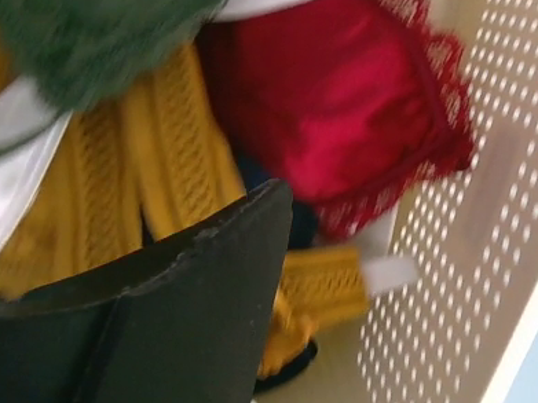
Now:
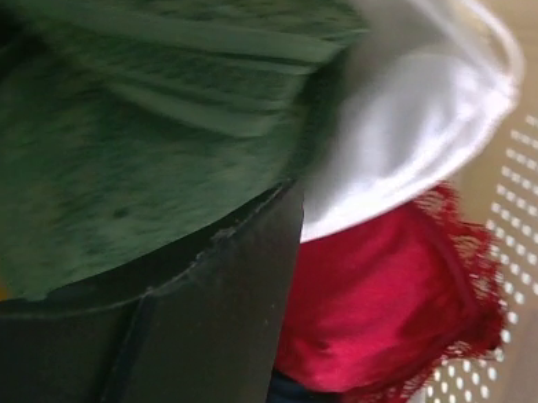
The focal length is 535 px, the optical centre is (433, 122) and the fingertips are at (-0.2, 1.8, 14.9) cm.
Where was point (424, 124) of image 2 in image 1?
out of view
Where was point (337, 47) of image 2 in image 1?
out of view
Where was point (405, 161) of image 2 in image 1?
out of view
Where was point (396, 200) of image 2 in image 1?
out of view
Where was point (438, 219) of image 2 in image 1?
[410, 25]
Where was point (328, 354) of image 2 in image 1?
[299, 137]
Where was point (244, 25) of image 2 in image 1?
out of view
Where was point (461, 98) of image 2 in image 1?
out of view
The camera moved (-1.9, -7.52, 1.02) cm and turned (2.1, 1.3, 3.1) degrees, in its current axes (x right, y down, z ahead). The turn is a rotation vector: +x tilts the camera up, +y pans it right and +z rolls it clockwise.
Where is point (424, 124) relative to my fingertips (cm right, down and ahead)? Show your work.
Match in image 1: out of view, so can't triangulate
Depth ≈ 18.0 cm
Right of the camera = (x - centre x) × depth / focal length = (424 - 433) × 18.0 / 535 = -0.3 cm
Down from the camera = (y - centre y) × depth / focal length = (124 - 122) × 18.0 / 535 = 0.1 cm
Offset = (right, down, depth) - fingertips = (-0.3, 0.1, 18.0) - (-0.2, 1.8, 14.9) = (-0.1, -1.7, 3.1) cm
Is that point where the fingertips would close? no
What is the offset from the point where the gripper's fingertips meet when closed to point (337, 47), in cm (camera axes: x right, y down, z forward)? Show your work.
Match in image 1: out of view, so can't triangulate
Depth ≈ 18.0 cm
Right of the camera = (x - centre x) × depth / focal length = (337 - 433) × 18.0 / 535 = -3.2 cm
Down from the camera = (y - centre y) × depth / focal length = (47 - 122) × 18.0 / 535 = -2.5 cm
Offset = (right, down, depth) - fingertips = (-3.2, -2.5, 18.0) - (-0.2, 1.8, 14.9) = (-3.0, -4.3, 3.1) cm
Is that point where the fingertips would close? no
